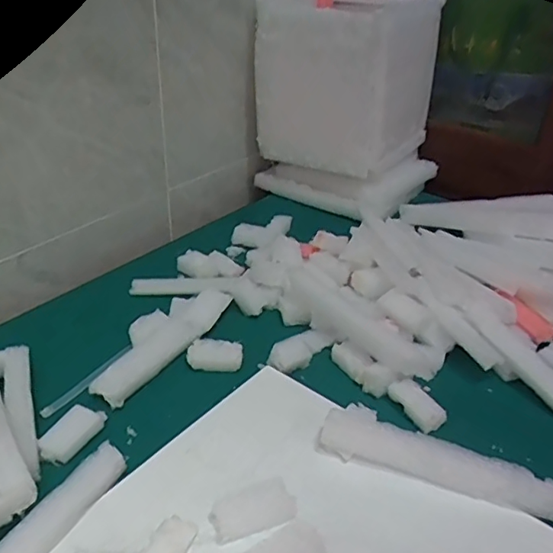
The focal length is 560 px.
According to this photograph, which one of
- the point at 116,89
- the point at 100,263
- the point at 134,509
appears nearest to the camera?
the point at 134,509

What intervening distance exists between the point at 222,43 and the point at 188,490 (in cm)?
58.7

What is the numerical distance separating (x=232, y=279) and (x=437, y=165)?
42.9 cm

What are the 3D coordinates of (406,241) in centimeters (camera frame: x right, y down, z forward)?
(16.1, -4.4, 69.2)

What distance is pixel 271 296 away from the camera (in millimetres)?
644

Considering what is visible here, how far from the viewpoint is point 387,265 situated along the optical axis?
2.089ft

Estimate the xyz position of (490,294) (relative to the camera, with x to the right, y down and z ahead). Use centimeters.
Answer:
(23.6, 2.0, 61.4)

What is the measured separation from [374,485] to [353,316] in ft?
0.579

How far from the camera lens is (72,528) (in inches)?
16.13

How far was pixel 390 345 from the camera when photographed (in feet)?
1.739

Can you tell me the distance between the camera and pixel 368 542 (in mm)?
407

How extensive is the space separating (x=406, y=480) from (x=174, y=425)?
0.214m

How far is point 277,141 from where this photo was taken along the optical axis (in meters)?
0.841

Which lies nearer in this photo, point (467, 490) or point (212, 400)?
point (467, 490)

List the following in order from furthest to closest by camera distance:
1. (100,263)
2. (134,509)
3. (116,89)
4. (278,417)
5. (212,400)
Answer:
1. (100,263)
2. (116,89)
3. (212,400)
4. (278,417)
5. (134,509)

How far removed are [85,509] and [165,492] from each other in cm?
6.0

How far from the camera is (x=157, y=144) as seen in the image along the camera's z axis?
74.4cm

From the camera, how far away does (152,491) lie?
438mm

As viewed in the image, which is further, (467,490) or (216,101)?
(216,101)

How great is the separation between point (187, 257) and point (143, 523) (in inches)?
14.05

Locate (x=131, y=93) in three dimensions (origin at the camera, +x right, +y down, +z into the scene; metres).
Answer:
(-0.178, -0.224, 0.683)

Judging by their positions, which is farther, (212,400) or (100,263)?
(100,263)

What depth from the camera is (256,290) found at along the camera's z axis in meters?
0.649
